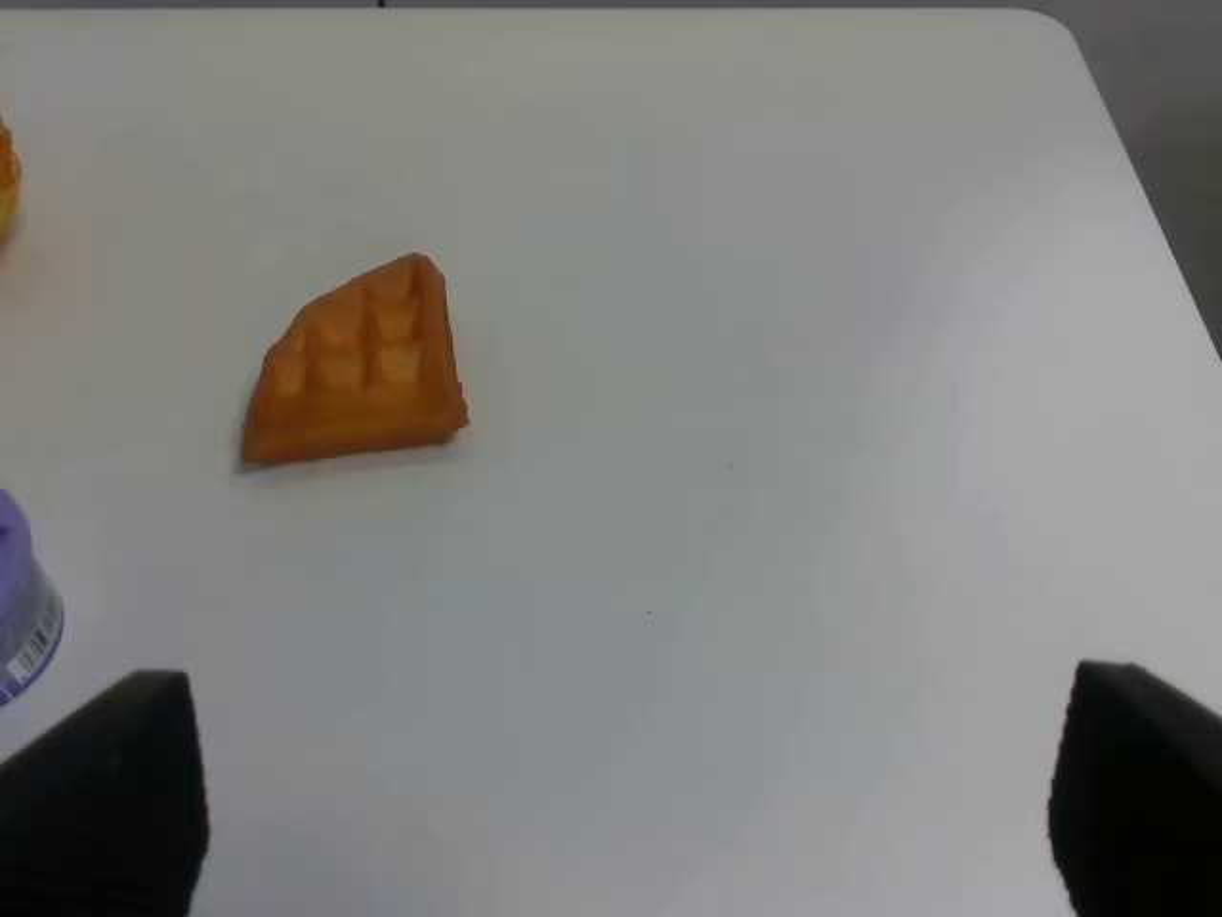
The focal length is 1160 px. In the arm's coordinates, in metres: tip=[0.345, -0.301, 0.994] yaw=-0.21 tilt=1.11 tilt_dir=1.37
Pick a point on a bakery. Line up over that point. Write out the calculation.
Bakery: pixel (359, 365)
Spot straight below the gripper: below the image
Gap right in the image ≈ -0.093 m
Gap up in the image ≈ 0.273 m
Image right, in the arm's axes = (cos(yaw), sin(yaw)) = (cos(-0.21), sin(-0.21)) = (0.978, -0.208)
Image up, in the arm's axes = (-sin(yaw), cos(yaw)) = (0.208, 0.978)
Move = gap right × image right + gap up × image up = -0.093 × (0.978, -0.208) + 0.273 × (0.208, 0.978) = (-0.034, 0.286) m
Target = tip + move = (0.345, -0.301) + (-0.034, 0.286) = (0.311, -0.015) m
Length of the move = √((-0.034)² + 0.286²) = 0.288 m
Lined up before moving (within 0.02 m)? 0.288 ≥ 0.02, so no
